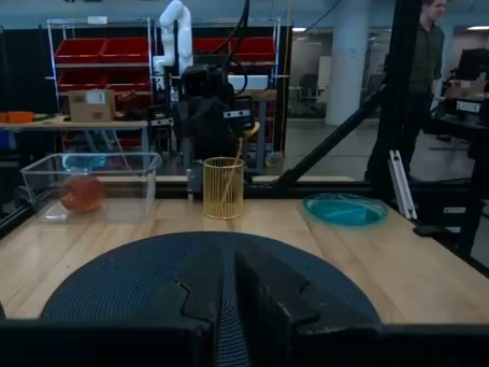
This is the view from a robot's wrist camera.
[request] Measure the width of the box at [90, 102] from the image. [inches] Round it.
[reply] About 10 inches
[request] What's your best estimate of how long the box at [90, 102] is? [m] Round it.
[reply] About 0.35 meters
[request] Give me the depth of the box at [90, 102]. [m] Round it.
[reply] About 2.78 meters
